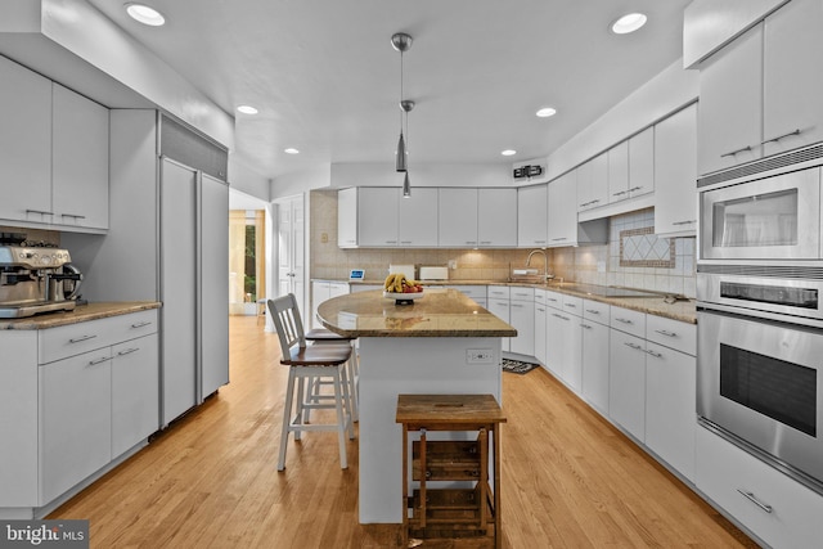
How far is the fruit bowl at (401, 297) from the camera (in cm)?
274.0
